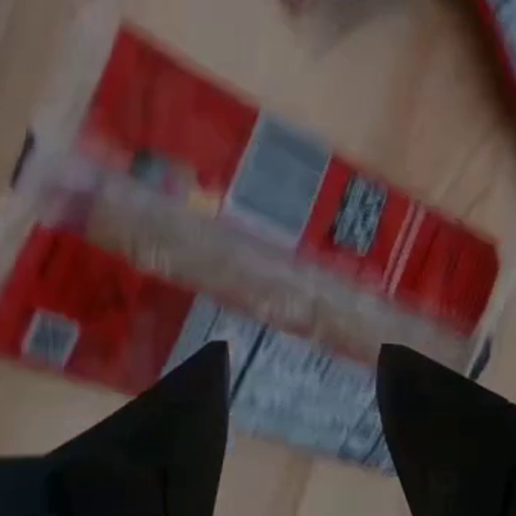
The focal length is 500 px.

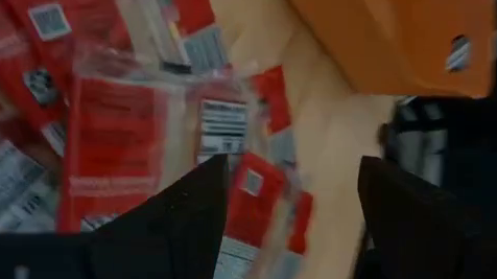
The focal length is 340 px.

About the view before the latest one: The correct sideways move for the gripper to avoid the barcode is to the right.
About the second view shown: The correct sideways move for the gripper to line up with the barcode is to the left.
